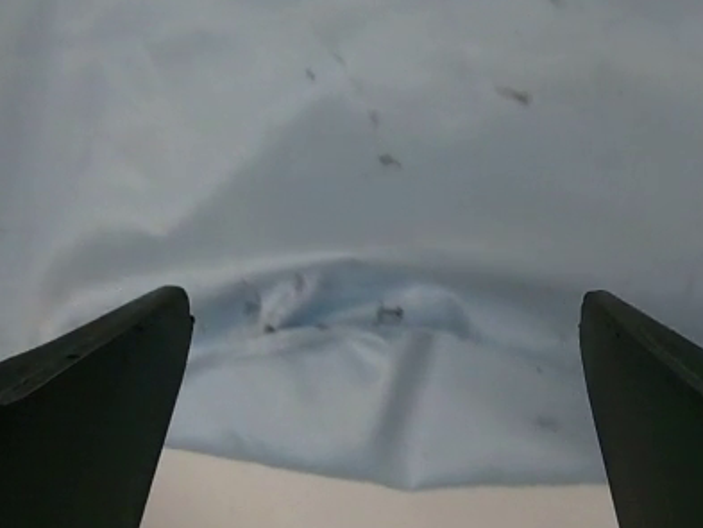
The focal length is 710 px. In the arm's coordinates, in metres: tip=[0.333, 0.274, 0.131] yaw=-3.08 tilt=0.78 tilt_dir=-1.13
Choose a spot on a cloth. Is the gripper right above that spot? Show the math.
Cloth: at (394, 364)
Spot straight below the gripper: (500, 226)
Gap right in the picture ≈ -0.041 m
Gap up in the picture ≈ -0.058 m
Picture right, in the arm's axes = (cos(yaw), sin(yaw)) = (cos(-3.08), sin(-3.08)) = (-0.998, -0.062)
Picture up, in the arm's axes = (-sin(yaw), cos(yaw)) = (0.062, -0.998)
Move = gap right × picture right + gap up × picture up = -0.041 × (-0.998, -0.062) + (-0.058) × (0.062, -0.998) = (0.037, 0.060) m
Goal = tip + move = (0.333, 0.274) + (0.037, 0.060) = (0.370, 0.334) m
Length of the move = √(0.037² + 0.060²) = 0.070 m
Lined up (within 0.02 m)? 0.070 ≥ 0.02, so no
